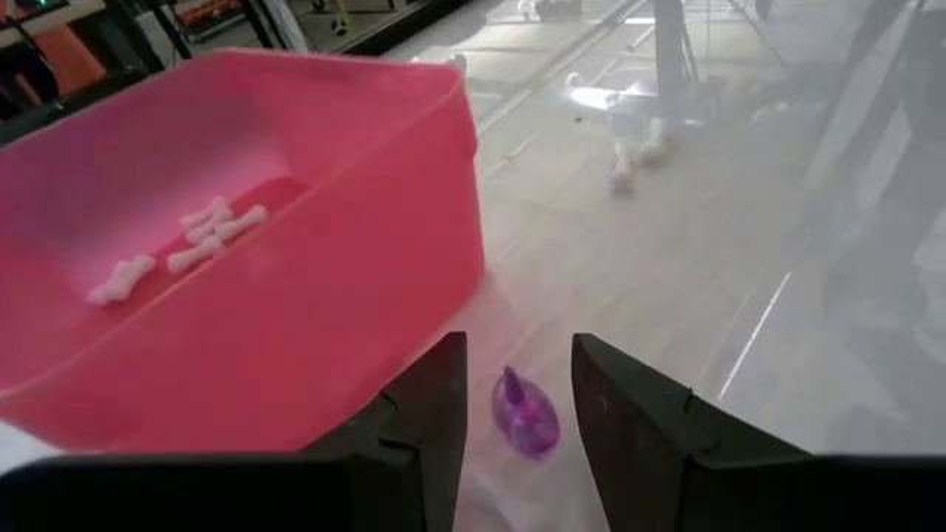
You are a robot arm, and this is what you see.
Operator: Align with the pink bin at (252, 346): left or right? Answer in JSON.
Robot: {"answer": "left"}
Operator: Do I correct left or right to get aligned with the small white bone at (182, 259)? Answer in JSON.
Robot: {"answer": "left"}
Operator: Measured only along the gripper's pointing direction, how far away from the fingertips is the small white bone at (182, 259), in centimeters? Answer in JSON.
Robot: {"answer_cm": 10.4}
